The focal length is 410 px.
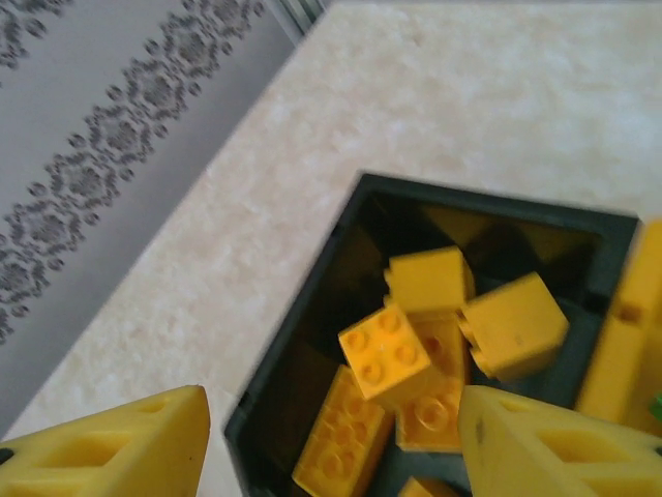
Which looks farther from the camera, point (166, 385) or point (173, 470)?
point (166, 385)

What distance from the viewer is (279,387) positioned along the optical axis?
7.48 inches

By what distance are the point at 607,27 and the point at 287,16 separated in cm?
33.9

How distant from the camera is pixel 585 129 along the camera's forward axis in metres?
0.242

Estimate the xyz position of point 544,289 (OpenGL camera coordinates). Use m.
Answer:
(0.096, -0.016, -0.182)

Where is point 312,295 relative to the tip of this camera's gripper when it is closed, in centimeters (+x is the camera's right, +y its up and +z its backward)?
(-0.9, 1.5, -9.8)

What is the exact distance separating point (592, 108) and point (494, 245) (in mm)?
131

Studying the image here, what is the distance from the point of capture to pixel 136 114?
1.368ft

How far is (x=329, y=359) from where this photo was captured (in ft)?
0.705

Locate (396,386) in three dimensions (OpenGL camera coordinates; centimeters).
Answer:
(2.8, -5.7, -17.3)

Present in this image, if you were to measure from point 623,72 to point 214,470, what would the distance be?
361 millimetres

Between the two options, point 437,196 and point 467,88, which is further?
point 467,88

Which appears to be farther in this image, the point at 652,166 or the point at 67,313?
the point at 67,313

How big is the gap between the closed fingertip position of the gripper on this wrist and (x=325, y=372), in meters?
0.125

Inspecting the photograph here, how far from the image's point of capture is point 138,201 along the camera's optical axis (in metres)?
0.450

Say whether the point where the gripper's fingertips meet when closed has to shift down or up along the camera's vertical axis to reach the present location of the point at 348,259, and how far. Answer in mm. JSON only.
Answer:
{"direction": "up", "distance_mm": 32}

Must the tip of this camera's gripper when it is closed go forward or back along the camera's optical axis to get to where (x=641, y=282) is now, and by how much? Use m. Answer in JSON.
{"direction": "forward", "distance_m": 0.033}

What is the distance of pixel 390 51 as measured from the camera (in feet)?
1.207

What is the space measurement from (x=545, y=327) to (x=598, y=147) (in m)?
0.126

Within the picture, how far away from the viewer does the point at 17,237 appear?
38.9 centimetres

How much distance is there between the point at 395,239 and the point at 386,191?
0.041m

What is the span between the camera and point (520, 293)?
0.186 meters

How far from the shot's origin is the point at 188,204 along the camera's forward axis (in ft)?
1.388

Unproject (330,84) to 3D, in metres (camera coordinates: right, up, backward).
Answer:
(-0.001, 0.162, -0.391)

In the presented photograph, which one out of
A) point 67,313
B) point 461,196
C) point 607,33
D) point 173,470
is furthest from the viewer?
point 67,313

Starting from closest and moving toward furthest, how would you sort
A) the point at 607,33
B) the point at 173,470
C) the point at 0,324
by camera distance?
the point at 173,470 → the point at 607,33 → the point at 0,324

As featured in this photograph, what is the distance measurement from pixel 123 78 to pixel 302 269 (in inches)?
10.86
